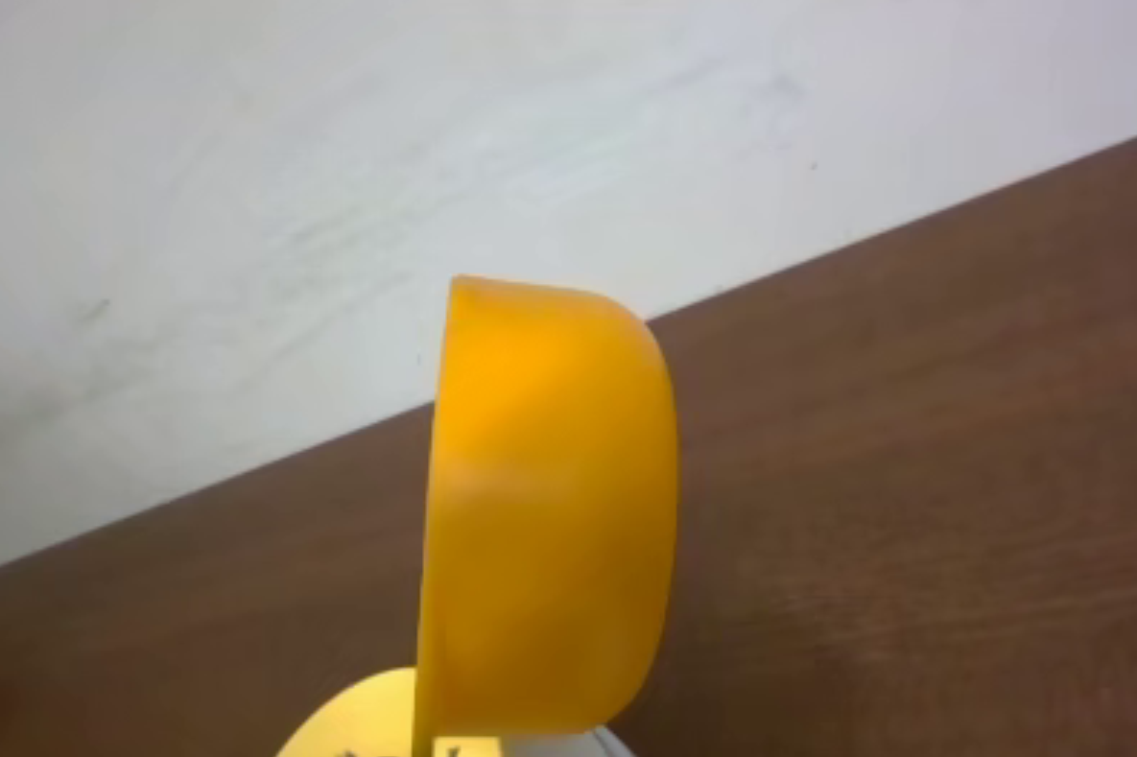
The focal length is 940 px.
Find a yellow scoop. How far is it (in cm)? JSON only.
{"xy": [551, 470], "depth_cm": 9.5}
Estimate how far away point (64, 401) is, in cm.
72.6
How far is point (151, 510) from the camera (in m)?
0.80
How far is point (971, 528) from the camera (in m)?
0.35
